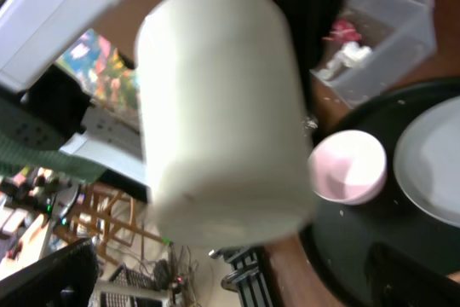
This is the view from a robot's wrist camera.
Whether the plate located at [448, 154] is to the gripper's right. yes
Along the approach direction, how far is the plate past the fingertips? roughly 26.8 cm
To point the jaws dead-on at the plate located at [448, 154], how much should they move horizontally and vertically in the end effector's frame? right by 29.9 cm and down by 8.6 cm
